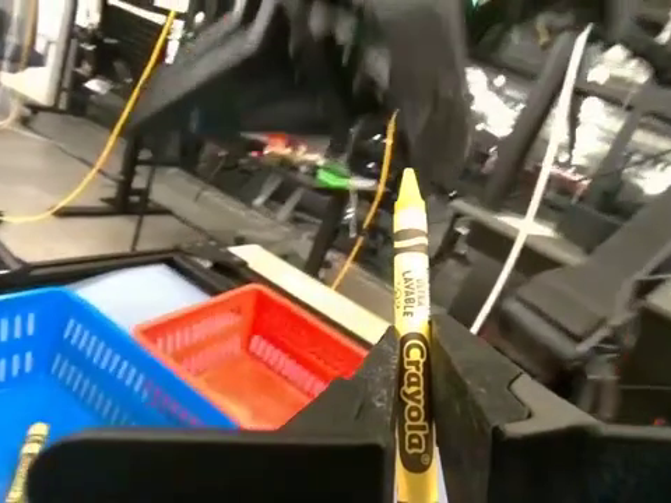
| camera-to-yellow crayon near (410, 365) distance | 9 cm. |
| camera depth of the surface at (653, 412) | 59 cm. |
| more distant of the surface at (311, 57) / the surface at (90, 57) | The surface at (90, 57). |
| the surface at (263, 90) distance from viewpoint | 17 cm. |
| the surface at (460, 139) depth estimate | 13 cm. |
